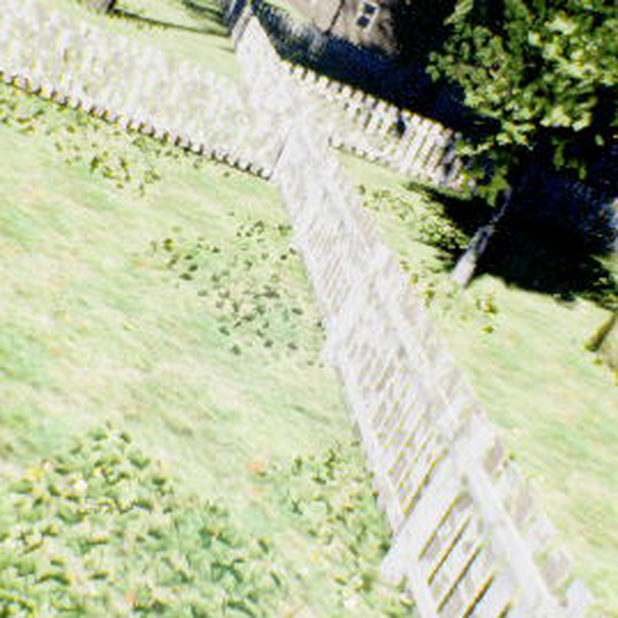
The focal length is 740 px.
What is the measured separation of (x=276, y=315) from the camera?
7.61 metres

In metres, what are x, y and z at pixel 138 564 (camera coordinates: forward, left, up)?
(4.27, 0.96, -1.39)

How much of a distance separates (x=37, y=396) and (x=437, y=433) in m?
2.71

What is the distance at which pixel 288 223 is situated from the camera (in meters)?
10.2

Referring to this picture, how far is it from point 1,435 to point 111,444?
71 centimetres

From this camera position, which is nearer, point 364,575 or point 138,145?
point 364,575

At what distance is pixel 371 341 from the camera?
647 cm

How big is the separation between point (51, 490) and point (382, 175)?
11.9 m

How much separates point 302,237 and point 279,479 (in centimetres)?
424

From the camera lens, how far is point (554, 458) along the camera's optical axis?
7581 millimetres

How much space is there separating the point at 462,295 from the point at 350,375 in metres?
4.59

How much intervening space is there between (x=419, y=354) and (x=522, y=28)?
224 inches

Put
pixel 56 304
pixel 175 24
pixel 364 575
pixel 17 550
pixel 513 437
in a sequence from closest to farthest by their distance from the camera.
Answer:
pixel 17 550
pixel 364 575
pixel 56 304
pixel 513 437
pixel 175 24

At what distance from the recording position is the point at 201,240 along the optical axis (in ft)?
27.4

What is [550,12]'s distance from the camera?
8.53 metres

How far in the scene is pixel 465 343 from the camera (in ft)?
30.1

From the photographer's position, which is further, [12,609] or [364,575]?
[364,575]

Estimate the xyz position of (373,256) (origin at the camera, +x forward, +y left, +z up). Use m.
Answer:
(6.72, -0.57, 0.52)

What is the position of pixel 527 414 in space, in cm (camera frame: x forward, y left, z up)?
(817, -230, -106)

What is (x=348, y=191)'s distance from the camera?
819 cm

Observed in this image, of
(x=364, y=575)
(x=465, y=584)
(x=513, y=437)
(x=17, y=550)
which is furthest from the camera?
(x=513, y=437)

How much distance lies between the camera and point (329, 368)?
7.14m

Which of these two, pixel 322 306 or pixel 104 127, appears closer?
pixel 322 306
